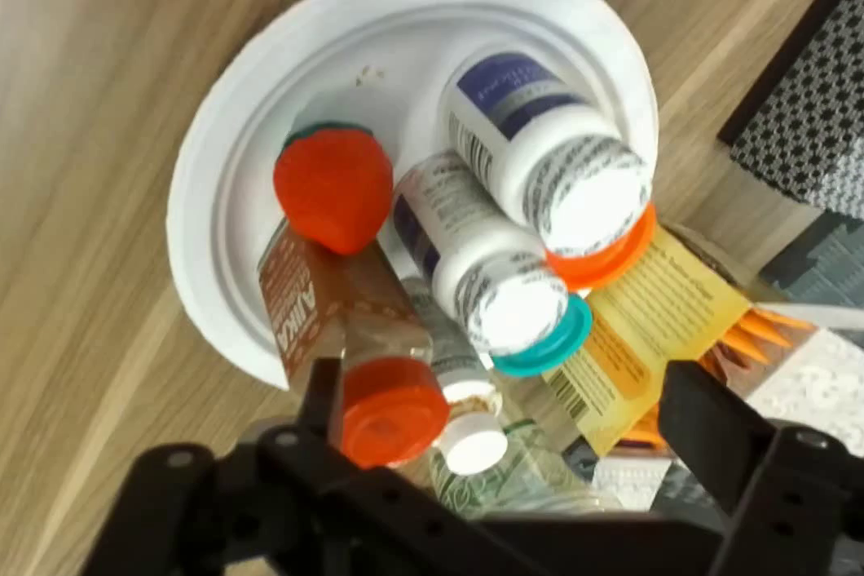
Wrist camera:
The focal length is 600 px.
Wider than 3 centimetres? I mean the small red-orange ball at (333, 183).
yep
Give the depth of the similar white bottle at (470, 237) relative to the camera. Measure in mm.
It's about 216 millimetres away.
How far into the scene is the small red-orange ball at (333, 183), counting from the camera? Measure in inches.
Approximately 8.2 inches.
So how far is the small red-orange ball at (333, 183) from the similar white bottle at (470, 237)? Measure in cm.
Best guess: 5.2 centimetres.
